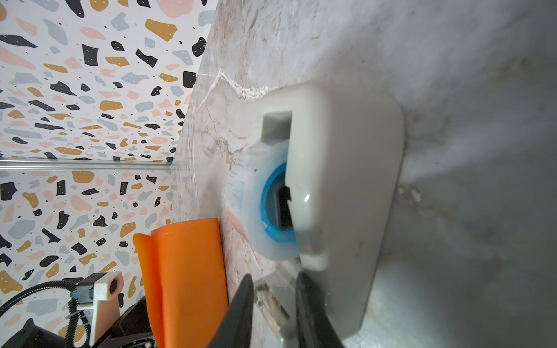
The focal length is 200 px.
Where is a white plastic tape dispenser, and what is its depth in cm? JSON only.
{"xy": [312, 180], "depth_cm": 6.8}
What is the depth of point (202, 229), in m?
0.271
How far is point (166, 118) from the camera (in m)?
0.634
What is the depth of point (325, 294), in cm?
8.4
